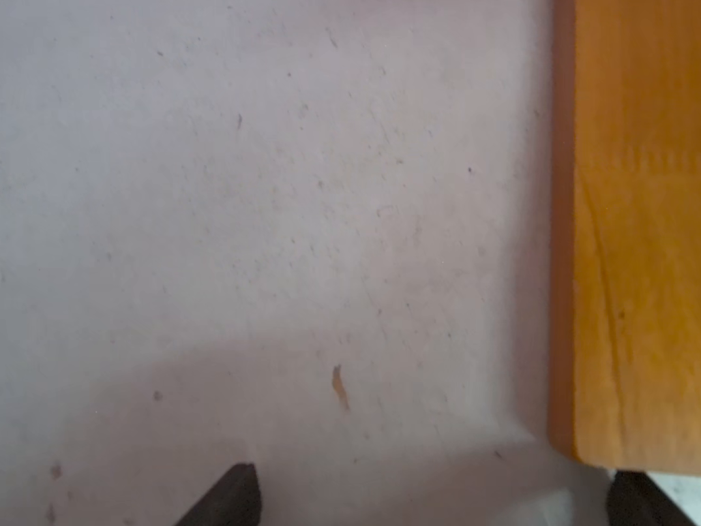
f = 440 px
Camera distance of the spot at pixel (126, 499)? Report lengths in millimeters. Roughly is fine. 111 mm.
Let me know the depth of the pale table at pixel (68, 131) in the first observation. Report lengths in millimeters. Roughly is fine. 134 mm.
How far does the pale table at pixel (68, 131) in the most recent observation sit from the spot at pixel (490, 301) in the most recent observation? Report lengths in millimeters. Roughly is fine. 122 mm.
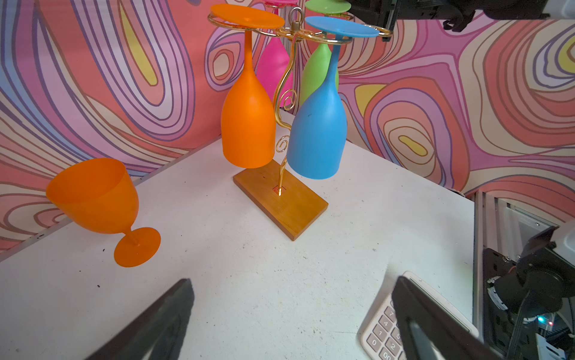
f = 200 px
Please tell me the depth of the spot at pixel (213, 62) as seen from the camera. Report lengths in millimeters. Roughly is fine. 555 mm.
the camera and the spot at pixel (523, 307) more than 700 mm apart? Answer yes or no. No.
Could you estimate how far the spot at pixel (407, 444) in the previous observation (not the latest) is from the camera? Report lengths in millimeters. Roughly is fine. 102 mm.
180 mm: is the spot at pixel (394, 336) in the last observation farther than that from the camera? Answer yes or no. Yes.
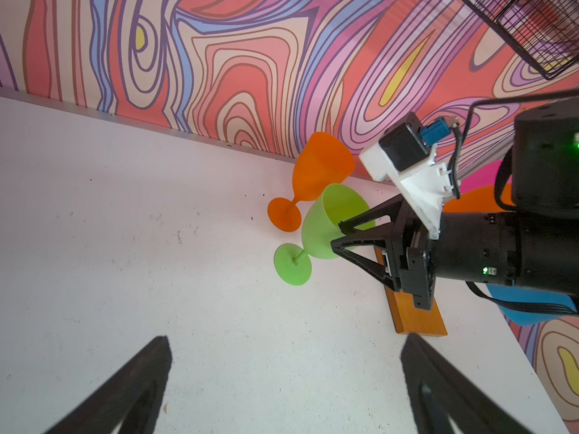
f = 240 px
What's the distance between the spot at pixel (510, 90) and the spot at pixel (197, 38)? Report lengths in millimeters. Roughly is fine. 712 mm.
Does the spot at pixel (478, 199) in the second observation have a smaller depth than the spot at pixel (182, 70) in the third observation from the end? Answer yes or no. No.
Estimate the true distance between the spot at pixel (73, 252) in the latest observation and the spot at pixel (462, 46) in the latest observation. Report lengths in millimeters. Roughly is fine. 739 mm.
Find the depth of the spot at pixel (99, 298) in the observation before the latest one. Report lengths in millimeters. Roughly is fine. 322 mm.
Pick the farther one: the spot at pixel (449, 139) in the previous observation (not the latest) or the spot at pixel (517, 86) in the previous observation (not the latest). The spot at pixel (449, 139) in the previous observation (not the latest).
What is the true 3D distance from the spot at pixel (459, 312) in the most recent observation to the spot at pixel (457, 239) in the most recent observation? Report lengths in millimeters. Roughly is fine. 492 mm.
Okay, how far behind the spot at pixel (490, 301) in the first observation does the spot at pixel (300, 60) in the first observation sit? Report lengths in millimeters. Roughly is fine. 22 mm.
